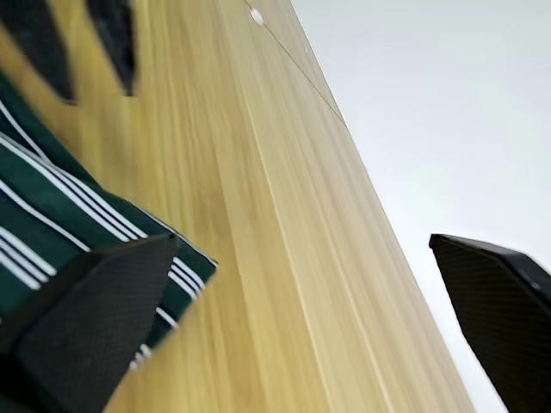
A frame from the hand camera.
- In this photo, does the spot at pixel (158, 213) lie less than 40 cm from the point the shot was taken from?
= Yes
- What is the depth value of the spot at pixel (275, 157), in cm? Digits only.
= 37.3
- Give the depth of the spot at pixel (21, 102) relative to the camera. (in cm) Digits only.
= 14.9
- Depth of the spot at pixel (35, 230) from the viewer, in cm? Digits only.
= 13.0
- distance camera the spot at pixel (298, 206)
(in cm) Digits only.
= 36.7
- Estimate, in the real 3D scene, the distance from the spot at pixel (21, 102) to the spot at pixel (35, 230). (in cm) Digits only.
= 8.1
